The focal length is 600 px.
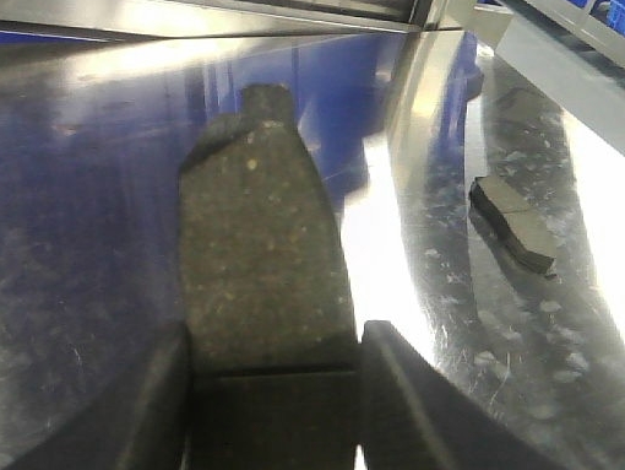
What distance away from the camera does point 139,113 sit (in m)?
0.525

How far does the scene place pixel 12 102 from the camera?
503mm

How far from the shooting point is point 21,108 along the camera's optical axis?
49.9 cm

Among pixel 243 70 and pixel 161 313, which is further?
pixel 243 70

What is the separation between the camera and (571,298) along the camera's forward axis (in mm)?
457

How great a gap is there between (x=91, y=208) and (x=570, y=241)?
14.83 inches

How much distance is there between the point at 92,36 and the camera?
1.992 ft

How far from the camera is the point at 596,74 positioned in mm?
2726

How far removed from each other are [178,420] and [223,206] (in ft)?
0.126

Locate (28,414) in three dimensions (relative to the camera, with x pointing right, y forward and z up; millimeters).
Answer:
(-146, 309, -92)

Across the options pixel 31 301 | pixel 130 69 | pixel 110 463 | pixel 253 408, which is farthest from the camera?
pixel 130 69

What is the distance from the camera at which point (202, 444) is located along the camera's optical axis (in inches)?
4.38

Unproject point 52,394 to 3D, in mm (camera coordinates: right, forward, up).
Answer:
(-138, 318, -84)

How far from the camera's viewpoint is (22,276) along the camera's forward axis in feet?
1.217

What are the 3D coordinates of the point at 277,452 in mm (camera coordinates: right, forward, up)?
(-7, 113, -40)

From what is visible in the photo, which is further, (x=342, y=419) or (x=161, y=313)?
(x=161, y=313)

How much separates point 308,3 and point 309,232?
68.1 cm

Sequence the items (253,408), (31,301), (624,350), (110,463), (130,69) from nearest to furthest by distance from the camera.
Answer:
(110,463) < (253,408) < (31,301) < (624,350) < (130,69)

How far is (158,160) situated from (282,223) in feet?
1.286

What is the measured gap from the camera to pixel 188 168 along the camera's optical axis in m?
0.119

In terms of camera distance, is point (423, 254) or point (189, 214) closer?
point (189, 214)

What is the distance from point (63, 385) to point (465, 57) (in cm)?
60.1
